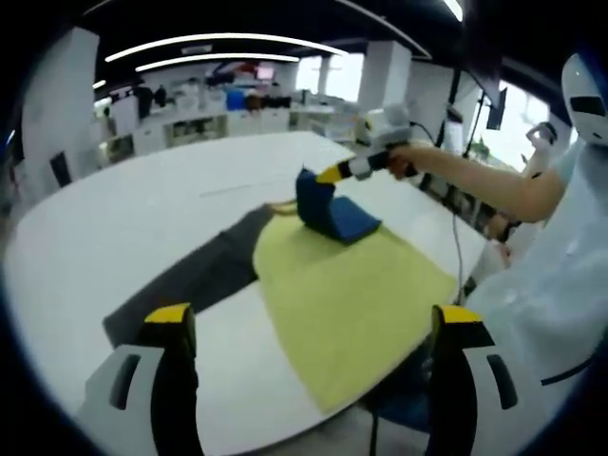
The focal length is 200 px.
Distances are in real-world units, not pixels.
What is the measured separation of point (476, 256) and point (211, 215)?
28.71 inches

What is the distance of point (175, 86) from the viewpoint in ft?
12.867

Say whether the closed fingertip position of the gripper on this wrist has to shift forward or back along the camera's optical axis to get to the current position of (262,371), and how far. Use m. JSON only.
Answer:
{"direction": "forward", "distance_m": 0.078}

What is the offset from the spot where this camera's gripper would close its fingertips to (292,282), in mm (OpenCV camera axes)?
(-31, 51, 204)

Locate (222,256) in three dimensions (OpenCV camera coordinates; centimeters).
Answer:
(-16.9, 6.3, 35.2)

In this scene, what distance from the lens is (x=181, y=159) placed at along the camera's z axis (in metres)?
0.712

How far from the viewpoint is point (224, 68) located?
4324 mm

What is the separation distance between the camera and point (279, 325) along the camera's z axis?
0.262 meters

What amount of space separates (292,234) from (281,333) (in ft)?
0.717

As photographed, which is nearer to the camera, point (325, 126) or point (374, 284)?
point (374, 284)

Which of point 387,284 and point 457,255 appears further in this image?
point 457,255

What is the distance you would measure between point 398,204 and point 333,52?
20.886 ft

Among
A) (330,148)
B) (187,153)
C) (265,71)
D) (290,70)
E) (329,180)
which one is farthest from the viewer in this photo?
(290,70)

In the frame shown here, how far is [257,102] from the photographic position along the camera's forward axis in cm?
207.2

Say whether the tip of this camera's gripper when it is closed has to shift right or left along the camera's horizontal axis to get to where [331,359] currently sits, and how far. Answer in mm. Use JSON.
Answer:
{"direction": "right", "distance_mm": 28}

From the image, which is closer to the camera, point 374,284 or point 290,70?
point 374,284

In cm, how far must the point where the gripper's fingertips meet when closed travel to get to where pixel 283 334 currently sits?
17.1

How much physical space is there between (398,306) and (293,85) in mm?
7039

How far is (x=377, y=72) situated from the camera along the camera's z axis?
3.223 metres

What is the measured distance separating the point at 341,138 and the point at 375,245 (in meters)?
2.202

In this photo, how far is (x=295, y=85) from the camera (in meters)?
5.573

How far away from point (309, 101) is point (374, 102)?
146.9 cm

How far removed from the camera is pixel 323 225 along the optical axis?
41.4 cm

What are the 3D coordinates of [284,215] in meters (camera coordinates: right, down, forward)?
(-0.066, -0.017, 0.476)

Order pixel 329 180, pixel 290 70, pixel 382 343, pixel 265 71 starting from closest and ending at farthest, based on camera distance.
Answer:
1. pixel 382 343
2. pixel 329 180
3. pixel 265 71
4. pixel 290 70

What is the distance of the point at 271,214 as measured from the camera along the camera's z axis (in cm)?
47.1

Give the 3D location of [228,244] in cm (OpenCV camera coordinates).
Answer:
(-16.7, 4.4, 37.7)
